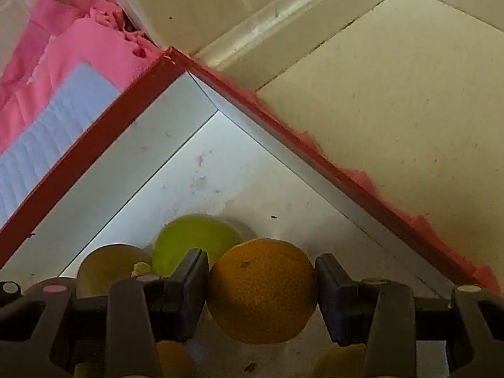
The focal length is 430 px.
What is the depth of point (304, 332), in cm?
20.8
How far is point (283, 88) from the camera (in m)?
0.363
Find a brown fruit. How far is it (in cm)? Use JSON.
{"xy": [262, 291], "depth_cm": 12.1}
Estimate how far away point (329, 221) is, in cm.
23.3
